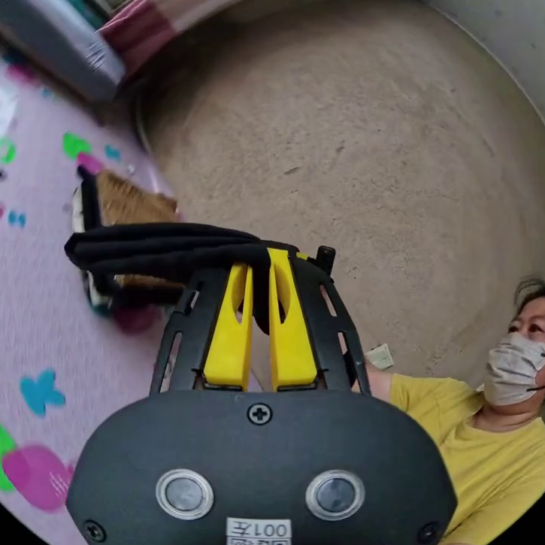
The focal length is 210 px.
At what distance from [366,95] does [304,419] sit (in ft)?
3.704

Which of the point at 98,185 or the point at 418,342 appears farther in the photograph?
the point at 418,342

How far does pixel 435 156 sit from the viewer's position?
64.8 centimetres

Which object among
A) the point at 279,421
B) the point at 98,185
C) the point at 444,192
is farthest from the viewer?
the point at 444,192

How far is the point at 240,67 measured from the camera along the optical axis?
0.806 metres

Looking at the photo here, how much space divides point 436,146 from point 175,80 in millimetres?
1503

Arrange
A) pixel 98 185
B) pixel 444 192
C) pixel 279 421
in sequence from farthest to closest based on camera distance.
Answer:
pixel 444 192 > pixel 98 185 > pixel 279 421

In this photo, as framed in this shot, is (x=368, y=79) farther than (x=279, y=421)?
Yes

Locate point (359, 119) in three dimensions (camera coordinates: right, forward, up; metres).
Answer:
(0.378, 0.705, 0.637)

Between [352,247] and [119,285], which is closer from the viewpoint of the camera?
[119,285]

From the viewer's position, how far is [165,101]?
891mm

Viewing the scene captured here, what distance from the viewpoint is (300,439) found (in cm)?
4.4

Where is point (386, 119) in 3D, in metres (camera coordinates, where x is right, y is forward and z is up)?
(0.502, 0.680, 0.642)

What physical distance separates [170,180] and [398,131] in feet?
3.488

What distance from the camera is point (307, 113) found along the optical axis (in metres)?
0.746

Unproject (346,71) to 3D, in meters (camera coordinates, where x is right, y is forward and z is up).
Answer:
(0.372, 0.696, 0.965)

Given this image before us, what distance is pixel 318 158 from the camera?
2.451 feet

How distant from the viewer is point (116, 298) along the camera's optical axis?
1.403 ft

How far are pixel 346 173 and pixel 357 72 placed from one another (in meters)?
0.601

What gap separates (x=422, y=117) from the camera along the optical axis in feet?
2.111

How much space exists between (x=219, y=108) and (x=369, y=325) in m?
1.188

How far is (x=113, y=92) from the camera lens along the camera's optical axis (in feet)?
1.846

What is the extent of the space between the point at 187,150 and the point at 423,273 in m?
1.161
